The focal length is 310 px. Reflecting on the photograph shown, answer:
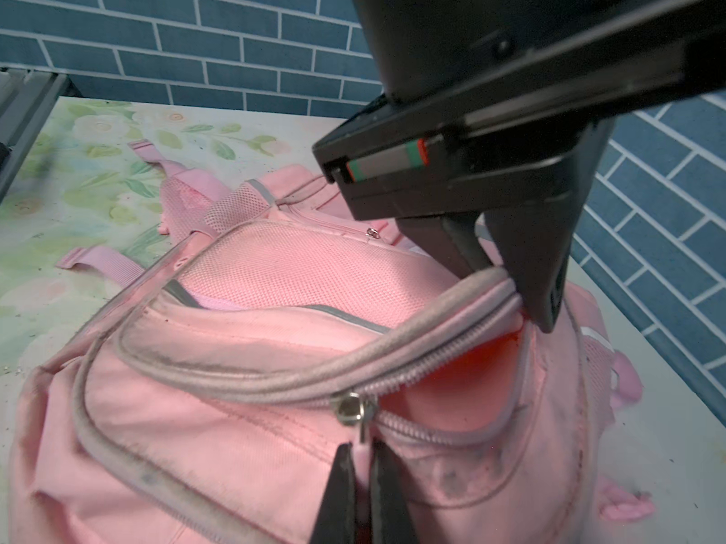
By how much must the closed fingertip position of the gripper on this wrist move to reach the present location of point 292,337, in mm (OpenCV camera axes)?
(-28, -27, 41)

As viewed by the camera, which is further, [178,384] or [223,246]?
[223,246]

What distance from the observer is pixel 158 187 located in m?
0.381

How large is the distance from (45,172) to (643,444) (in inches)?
27.92

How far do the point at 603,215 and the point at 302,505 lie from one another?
1.866 ft

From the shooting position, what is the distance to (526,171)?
0.216 ft

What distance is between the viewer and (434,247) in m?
0.102

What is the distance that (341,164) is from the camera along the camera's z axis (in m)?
0.104

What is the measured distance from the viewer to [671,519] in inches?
10.45

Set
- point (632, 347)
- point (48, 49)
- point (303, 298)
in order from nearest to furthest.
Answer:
point (303, 298) → point (632, 347) → point (48, 49)

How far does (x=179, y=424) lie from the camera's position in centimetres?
11.1

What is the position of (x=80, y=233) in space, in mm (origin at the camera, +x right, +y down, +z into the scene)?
(-290, -37, 313)

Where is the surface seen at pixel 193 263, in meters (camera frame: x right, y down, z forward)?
(-0.104, -0.004, 0.188)

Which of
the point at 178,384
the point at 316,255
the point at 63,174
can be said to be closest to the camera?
the point at 178,384

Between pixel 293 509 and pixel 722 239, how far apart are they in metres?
0.527

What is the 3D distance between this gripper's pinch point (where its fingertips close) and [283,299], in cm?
9.1

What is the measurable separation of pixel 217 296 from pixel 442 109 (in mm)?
147

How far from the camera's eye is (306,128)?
0.561 m

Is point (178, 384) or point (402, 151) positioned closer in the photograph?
point (402, 151)

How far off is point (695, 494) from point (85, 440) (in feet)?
1.570

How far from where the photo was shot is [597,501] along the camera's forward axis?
0.856 ft

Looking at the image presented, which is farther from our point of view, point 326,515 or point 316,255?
point 316,255

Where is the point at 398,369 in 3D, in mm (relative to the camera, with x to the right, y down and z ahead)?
(11, 28, 93)

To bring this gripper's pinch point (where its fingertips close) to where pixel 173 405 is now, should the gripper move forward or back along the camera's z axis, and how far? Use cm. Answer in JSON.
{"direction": "forward", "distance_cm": 2.6}

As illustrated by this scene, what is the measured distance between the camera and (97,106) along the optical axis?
462mm

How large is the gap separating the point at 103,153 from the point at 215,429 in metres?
0.453

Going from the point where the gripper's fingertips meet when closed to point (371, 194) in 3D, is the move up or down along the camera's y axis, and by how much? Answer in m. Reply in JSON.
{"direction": "up", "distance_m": 0.077}
